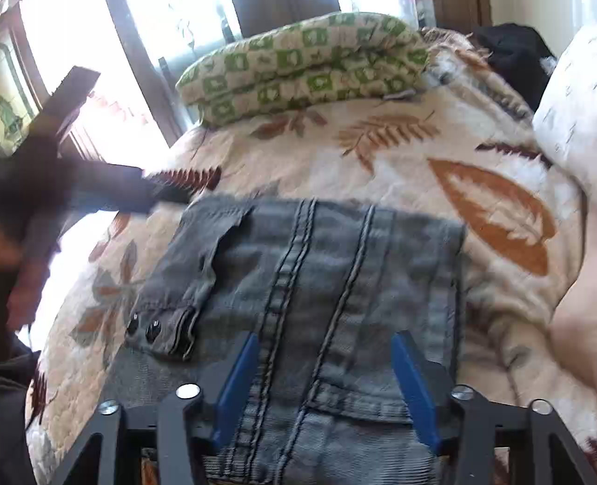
Operator: the depth at the spot at pixel x=315, y=335?
A: 68mm B: 135mm C: 267mm
Robot: B: 135mm
Operator: In this picture, how far from the camera is the spot at pixel x=381, y=143?
A: 102mm B: 186mm C: 337mm
Robot: C: 337mm
Operator: how far apart the spot at pixel x=283, y=366 and the spot at pixel x=481, y=70
A: 3463mm B: 1853mm C: 530mm D: 991mm
Robot: C: 530mm
Operator: Give the depth of the spot at pixel x=392, y=455 relative to the camera.
A: 40mm B: 88mm
Robot: B: 88mm
Operator: distance from camera to the spot at pixel x=506, y=257?
A: 122mm B: 188mm
Robot: B: 188mm
Operator: Order the spot at pixel x=481, y=70 and the spot at pixel x=514, y=401 by distance to the camera: which is closest?
A: the spot at pixel x=481, y=70 B: the spot at pixel x=514, y=401
Robot: B: the spot at pixel x=514, y=401
Operator: The spot at pixel x=283, y=366: more than 100mm from the lens or not?
A: No B: Yes
Robot: B: Yes
